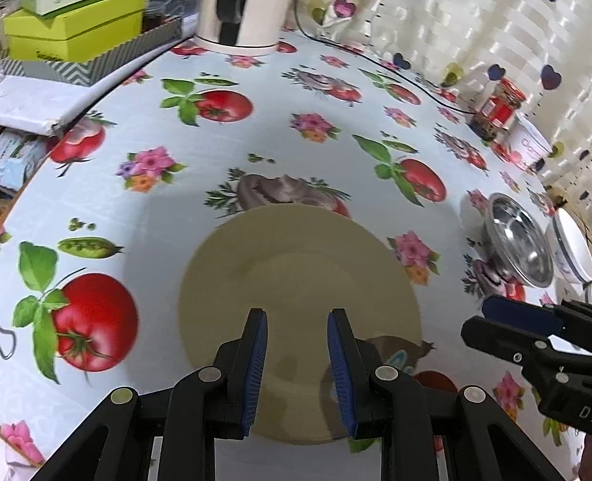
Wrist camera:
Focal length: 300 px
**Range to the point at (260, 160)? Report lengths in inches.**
10.3 inches

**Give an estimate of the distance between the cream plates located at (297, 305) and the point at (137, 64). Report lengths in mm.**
405 millimetres

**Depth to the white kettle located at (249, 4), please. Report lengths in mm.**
312 millimetres

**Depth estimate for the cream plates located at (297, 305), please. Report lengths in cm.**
17.5 centimetres

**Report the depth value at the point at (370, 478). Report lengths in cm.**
14.1 centimetres

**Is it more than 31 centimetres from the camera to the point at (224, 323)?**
no

